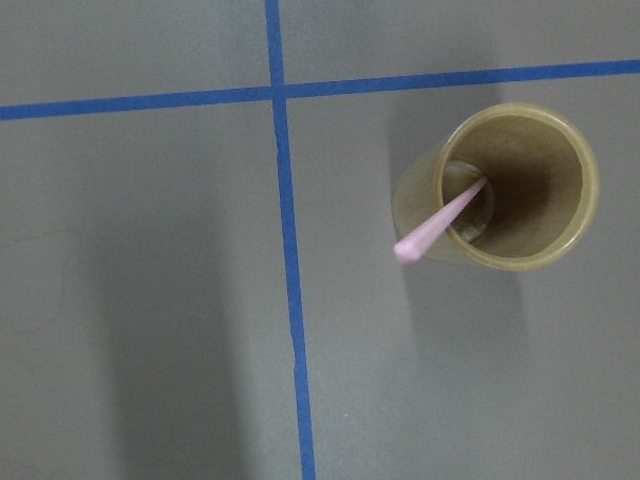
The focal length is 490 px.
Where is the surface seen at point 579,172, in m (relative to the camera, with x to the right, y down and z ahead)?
(0.128, -0.033, 0.239)

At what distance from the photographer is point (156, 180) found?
14.04 inches

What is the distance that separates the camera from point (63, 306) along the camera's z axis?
0.36m

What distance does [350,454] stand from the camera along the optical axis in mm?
361

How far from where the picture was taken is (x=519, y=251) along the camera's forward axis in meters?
0.26

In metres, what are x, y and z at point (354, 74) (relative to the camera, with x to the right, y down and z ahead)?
(0.025, -0.121, 0.356)

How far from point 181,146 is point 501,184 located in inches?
9.02

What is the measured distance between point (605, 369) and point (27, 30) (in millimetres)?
491

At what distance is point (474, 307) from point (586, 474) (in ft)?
0.50

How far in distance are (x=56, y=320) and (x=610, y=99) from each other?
17.28 inches

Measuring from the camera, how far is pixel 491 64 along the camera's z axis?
35.7 cm

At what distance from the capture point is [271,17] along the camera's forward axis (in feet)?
1.16

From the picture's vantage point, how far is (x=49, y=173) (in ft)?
1.17

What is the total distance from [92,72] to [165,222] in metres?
0.12

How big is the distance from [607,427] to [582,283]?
0.11m

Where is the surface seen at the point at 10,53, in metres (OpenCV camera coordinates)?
(-0.223, -0.135, 0.354)

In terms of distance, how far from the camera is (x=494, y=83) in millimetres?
357

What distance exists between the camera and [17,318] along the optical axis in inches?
14.10
